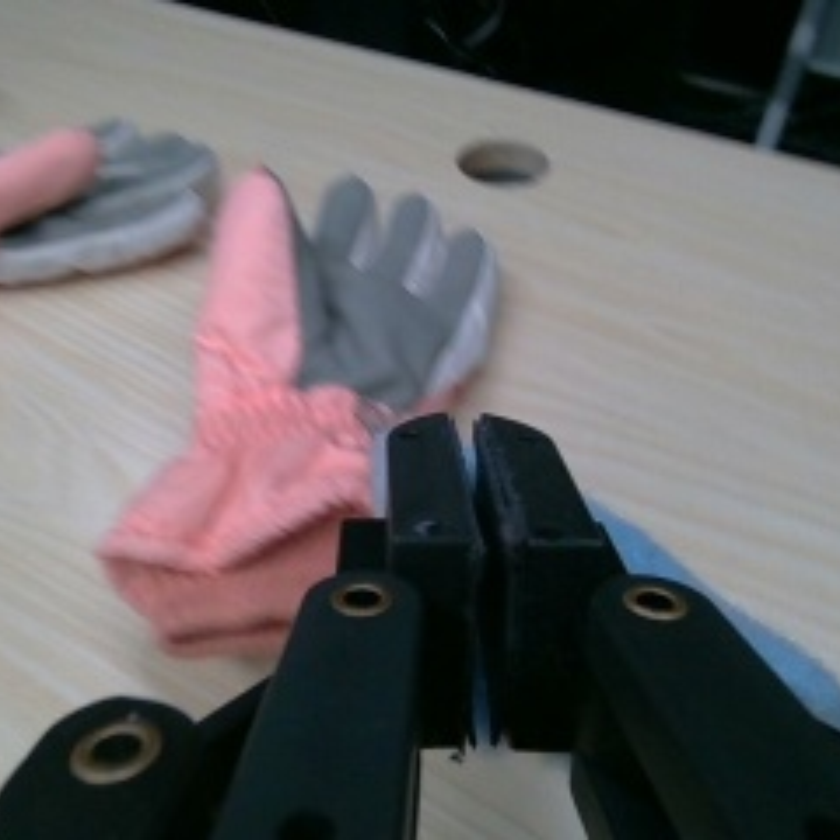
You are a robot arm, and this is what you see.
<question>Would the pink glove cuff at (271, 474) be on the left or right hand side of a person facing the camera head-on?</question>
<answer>right</answer>
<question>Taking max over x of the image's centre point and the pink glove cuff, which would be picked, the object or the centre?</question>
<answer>the centre</answer>
